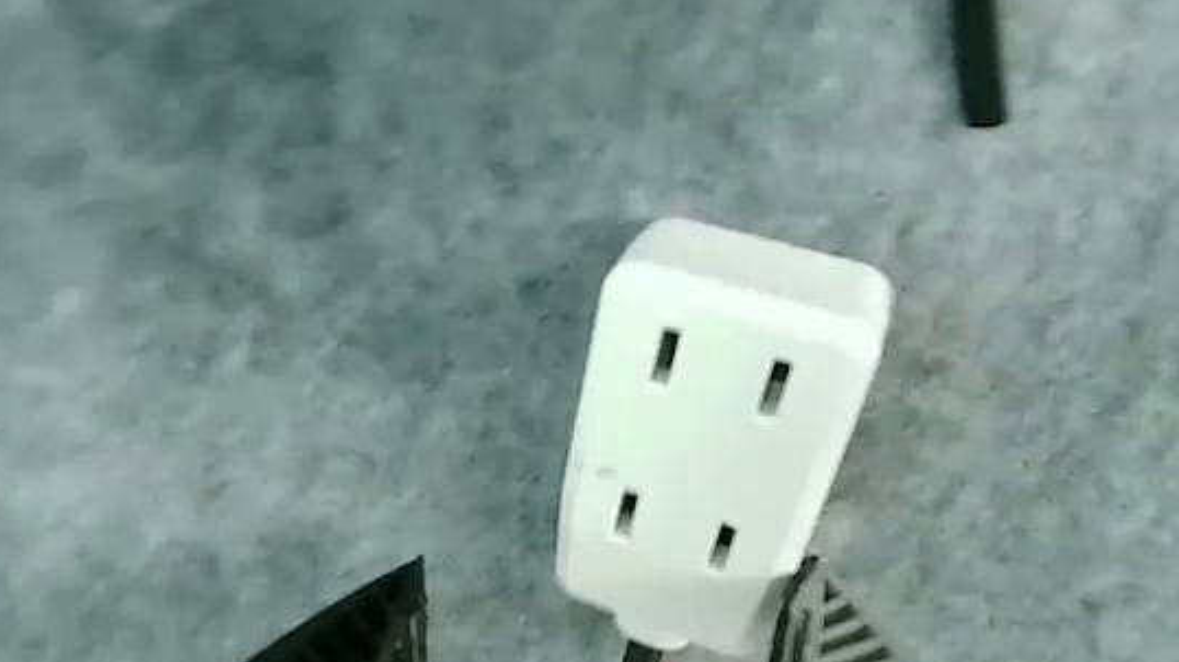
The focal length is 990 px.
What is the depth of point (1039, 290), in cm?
13.0
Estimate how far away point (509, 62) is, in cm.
11.0
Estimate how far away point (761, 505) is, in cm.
11.7
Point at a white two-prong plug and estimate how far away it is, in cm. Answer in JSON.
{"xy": [733, 340], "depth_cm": 10.6}
